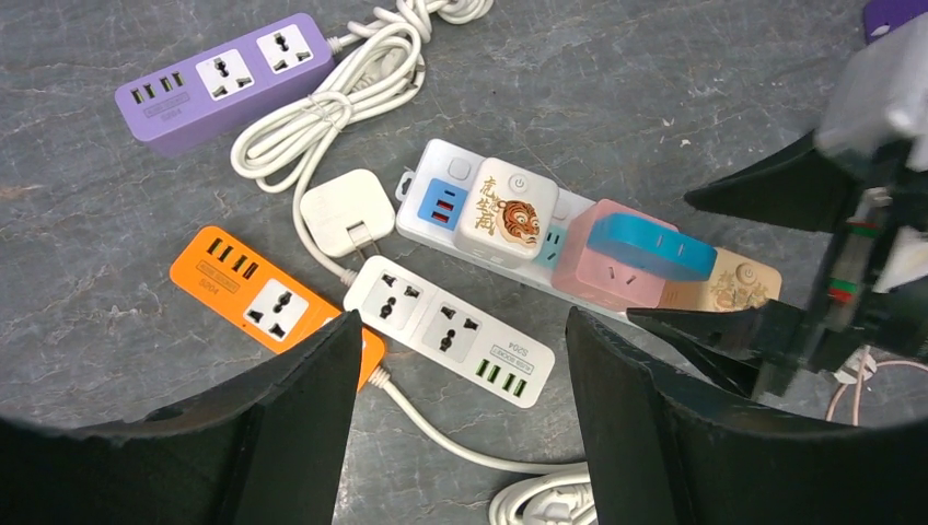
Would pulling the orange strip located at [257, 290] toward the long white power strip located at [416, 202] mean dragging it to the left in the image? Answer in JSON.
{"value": "no"}
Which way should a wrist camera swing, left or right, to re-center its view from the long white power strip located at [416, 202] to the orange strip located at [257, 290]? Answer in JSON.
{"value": "left"}
